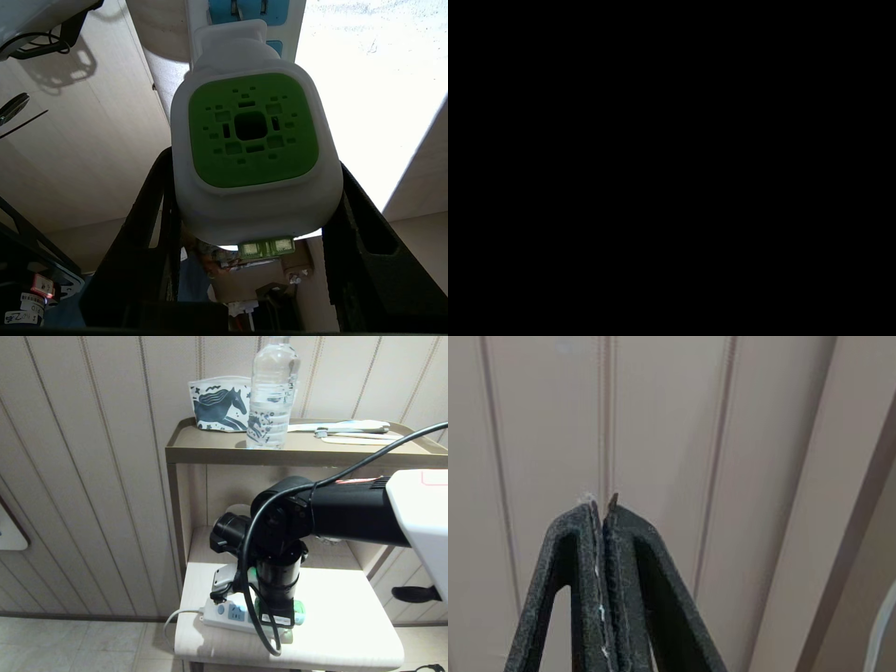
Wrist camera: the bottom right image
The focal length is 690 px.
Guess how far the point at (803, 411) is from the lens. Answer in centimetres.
The point at (803, 411) sits about 70 cm away.
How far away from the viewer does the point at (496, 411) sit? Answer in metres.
Around 0.66 m.
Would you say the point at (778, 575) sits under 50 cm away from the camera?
No
